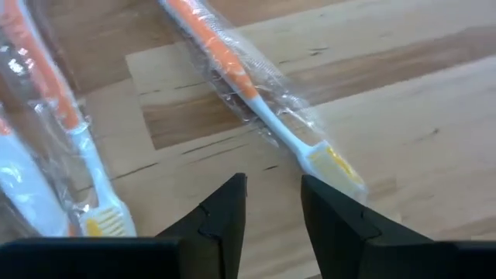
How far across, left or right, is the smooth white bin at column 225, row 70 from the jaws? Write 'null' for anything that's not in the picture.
null
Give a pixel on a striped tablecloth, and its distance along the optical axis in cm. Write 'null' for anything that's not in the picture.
null
